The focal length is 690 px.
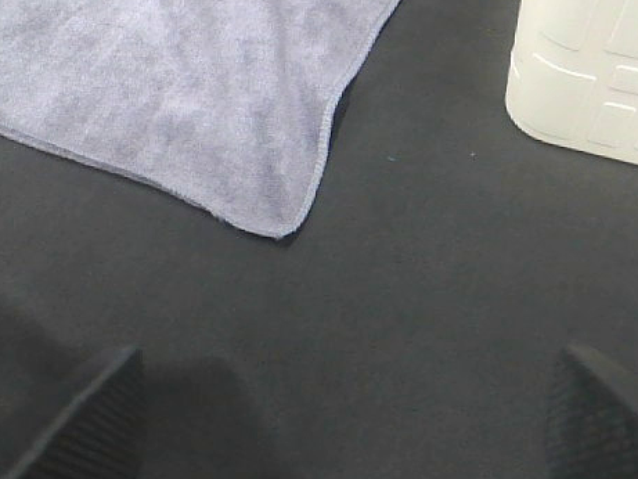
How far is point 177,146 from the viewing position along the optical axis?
0.420 metres

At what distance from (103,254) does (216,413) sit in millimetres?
112

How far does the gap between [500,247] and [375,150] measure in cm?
9.5

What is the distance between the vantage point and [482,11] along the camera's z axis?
472mm

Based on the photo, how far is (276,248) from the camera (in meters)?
0.380

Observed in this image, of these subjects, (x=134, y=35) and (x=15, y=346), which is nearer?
(x=15, y=346)

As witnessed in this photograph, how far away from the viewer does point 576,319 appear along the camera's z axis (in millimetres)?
351

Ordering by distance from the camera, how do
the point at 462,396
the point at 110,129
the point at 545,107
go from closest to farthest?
1. the point at 462,396
2. the point at 545,107
3. the point at 110,129

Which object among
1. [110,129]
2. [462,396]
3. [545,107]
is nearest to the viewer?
[462,396]

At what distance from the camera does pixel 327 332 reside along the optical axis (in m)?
0.353

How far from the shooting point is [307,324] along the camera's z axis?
35.6cm

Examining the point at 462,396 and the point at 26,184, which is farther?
the point at 26,184

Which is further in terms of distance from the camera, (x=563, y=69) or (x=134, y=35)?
(x=134, y=35)

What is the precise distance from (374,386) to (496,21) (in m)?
0.272

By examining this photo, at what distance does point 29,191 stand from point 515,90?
28.7 centimetres

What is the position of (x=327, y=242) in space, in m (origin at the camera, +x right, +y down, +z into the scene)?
(0.005, 0.002, 0.381)

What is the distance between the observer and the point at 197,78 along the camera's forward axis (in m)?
0.448

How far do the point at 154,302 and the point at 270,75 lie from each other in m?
0.169

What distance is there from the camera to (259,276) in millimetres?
372

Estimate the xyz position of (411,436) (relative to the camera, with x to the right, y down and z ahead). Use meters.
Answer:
(0.043, 0.092, 0.325)

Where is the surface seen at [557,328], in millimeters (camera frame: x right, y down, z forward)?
(120, 45, 348)

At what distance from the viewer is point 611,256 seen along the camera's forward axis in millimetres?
368

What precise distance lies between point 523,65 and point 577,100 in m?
0.034
